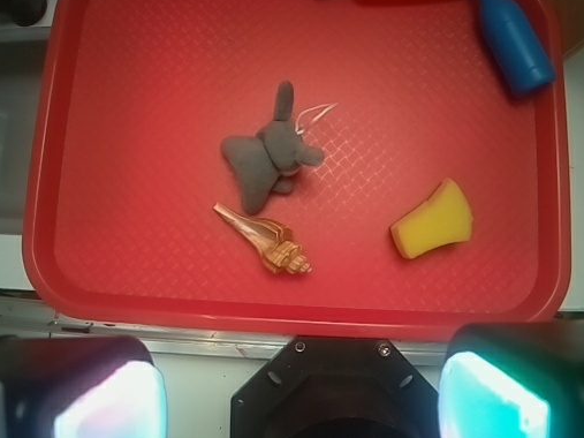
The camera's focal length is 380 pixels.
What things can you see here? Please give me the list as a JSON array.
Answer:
["red tray", "gray long-eared stuffed animal", "spiral seashell", "yellow sponge-like piece", "blue bottle-shaped object", "black gripper parts"]
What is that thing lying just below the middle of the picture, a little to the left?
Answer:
A spiral seashell
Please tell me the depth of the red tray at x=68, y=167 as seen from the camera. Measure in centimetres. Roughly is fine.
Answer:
I'd estimate 30 centimetres.
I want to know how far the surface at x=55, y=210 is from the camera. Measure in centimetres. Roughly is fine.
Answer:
Its depth is about 30 centimetres.
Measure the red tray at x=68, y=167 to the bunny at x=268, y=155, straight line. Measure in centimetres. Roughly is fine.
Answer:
They're about 17 centimetres apart.
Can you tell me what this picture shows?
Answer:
A robot gripper's camera looks down on a red tray holding a gray stuffed animal with long ears, a spiral seashell, a yellow sponge-like piece and a blue bottle-shaped object.
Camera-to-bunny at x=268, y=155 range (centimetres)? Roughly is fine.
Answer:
27 centimetres.
